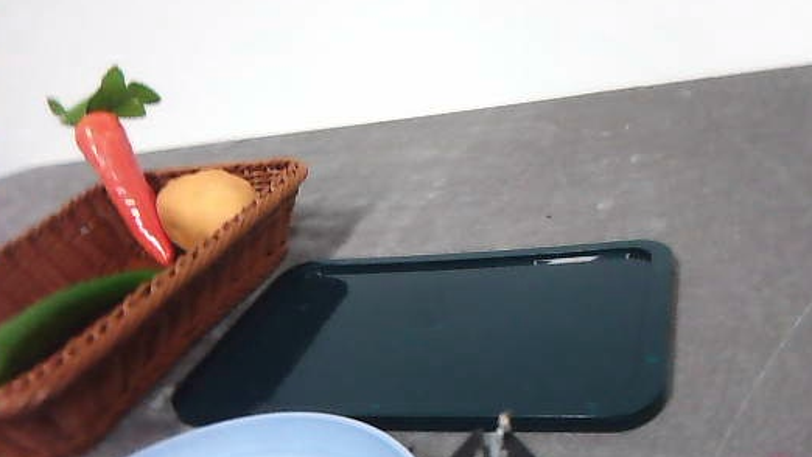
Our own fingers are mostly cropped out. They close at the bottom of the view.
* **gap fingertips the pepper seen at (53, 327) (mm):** 404
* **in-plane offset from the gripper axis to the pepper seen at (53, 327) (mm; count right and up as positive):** (-269, -93)
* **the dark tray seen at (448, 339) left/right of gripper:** left
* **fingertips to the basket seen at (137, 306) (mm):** 297
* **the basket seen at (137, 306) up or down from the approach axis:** down
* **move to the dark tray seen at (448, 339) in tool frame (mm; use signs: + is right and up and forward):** (-23, -82, 242)
